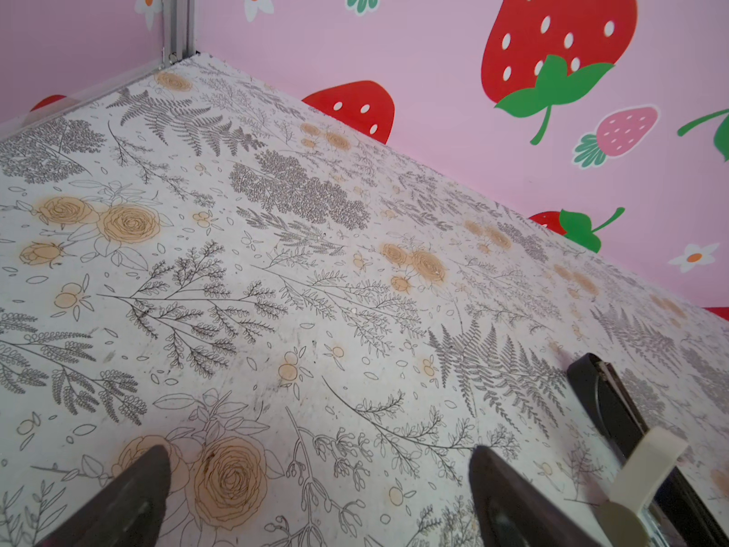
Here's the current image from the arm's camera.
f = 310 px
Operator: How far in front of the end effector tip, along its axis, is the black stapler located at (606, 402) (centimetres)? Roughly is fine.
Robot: Around 13 cm
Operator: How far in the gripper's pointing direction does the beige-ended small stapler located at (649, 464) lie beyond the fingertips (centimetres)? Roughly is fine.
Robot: Around 6 cm
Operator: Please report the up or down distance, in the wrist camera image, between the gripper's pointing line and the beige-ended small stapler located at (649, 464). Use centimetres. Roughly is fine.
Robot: 9 cm down
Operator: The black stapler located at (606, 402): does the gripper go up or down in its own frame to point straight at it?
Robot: Down
